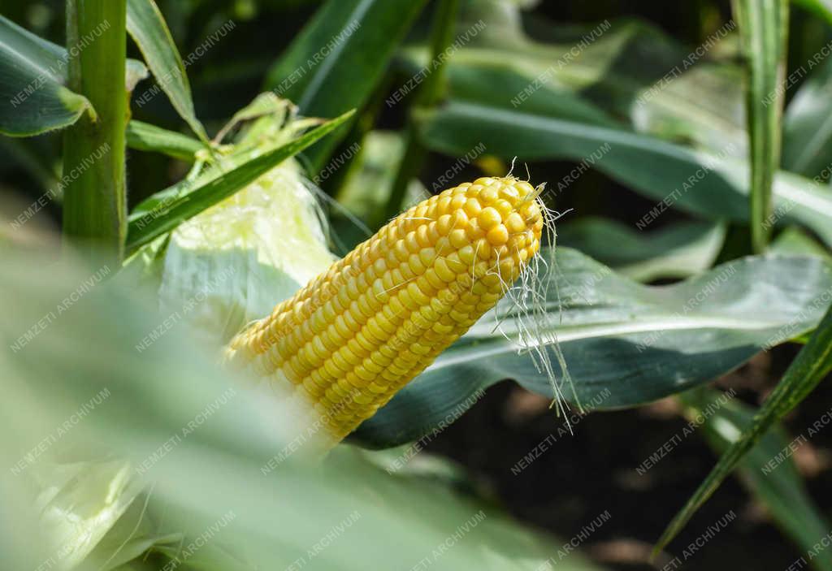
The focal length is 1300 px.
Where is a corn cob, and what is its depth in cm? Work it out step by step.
Position in the image: (395, 301)
Edges: (283, 384), (538, 192)
Span in pixels = sqrt((538 - 283)^2 + (384 - 192)^2) = 319 px
Actual span: about 13.0 cm
Depth = focal length * actual span / span in pixels = 1300 * 13.0 / 319 = 53.0 cm
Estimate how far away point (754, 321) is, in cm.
67.0
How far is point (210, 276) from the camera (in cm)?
59.0
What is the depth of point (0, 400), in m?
0.376
